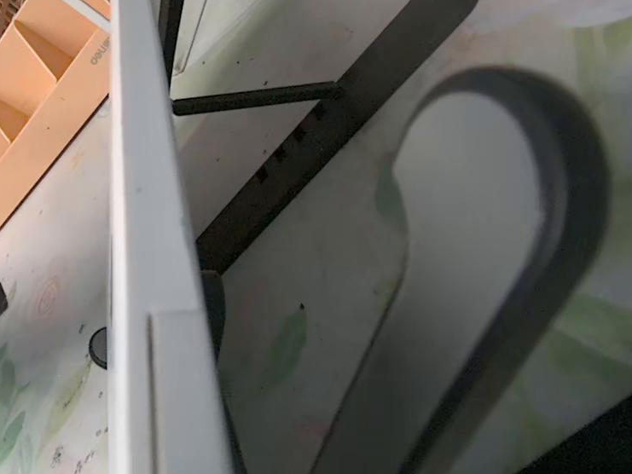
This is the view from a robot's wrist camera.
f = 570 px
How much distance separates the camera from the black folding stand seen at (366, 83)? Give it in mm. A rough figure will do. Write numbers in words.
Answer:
Two hundred eighty-one millimetres
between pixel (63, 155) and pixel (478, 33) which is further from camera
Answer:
Pixel (63, 155)
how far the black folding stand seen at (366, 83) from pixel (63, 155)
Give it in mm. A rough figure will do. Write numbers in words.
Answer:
Three hundred forty-eight millimetres
